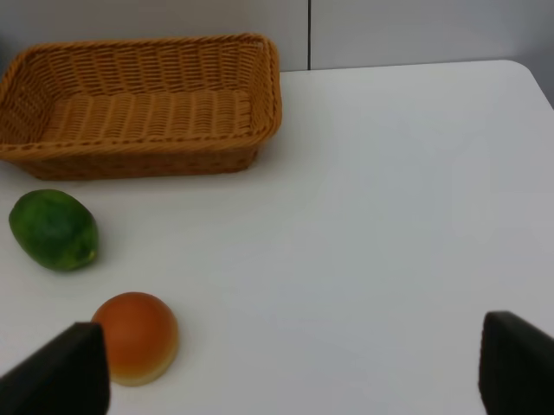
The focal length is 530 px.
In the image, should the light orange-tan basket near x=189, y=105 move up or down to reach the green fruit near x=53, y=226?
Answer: down
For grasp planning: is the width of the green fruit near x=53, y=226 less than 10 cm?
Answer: yes
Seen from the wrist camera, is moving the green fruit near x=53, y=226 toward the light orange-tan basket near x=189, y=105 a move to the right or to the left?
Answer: right
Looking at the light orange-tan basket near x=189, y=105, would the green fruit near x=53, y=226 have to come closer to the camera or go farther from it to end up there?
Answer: farther
